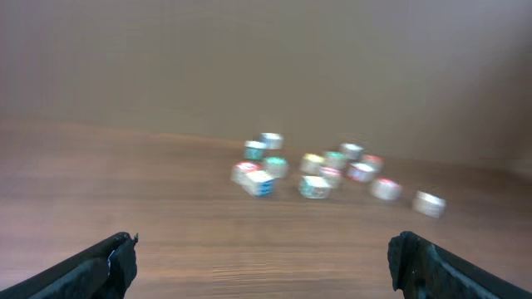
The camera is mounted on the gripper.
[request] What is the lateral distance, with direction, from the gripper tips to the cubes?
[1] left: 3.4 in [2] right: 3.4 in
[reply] 2
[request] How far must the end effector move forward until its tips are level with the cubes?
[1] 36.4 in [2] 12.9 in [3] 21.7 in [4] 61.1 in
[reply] 2
